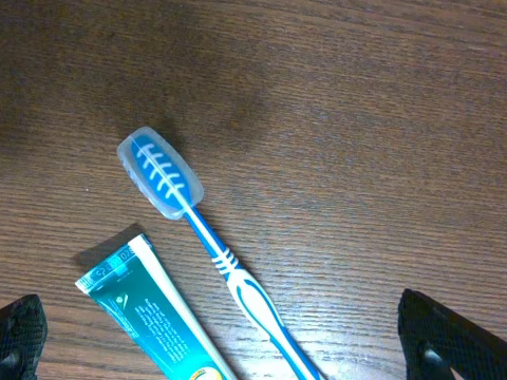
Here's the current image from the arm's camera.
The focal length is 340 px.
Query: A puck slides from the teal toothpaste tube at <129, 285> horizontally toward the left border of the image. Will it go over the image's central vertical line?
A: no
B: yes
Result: A
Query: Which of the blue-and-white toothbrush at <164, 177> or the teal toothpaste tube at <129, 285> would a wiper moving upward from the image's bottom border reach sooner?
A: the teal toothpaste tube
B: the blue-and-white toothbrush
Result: A
